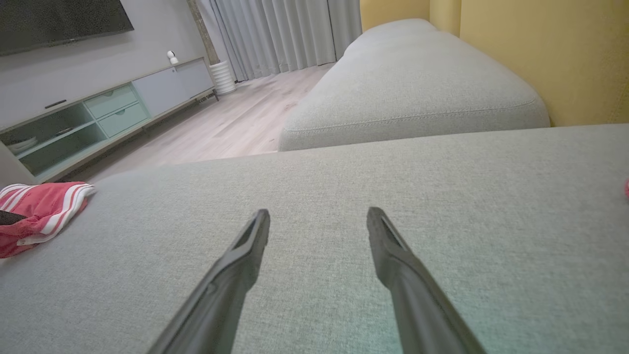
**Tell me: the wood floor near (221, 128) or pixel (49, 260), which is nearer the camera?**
Closer: pixel (49, 260)

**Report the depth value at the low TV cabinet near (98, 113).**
The low TV cabinet near (98, 113) sits about 172.8 centimetres away.

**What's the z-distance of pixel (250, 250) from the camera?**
About 8.5 centimetres from the camera.

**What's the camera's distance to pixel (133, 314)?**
I'd say 17.4 centimetres.

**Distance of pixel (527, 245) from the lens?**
It's about 14.7 centimetres away.

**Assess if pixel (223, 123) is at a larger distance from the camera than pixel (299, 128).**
yes

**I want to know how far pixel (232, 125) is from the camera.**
That's 192.4 centimetres.

